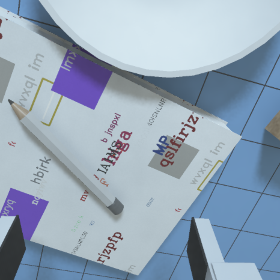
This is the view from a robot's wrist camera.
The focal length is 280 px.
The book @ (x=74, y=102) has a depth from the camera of 14.6cm.
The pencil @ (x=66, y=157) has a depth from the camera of 15.1cm.
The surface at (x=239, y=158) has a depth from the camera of 19.9cm.
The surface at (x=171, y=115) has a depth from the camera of 15.5cm.
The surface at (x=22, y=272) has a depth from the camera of 22.8cm.
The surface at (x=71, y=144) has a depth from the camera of 15.7cm.
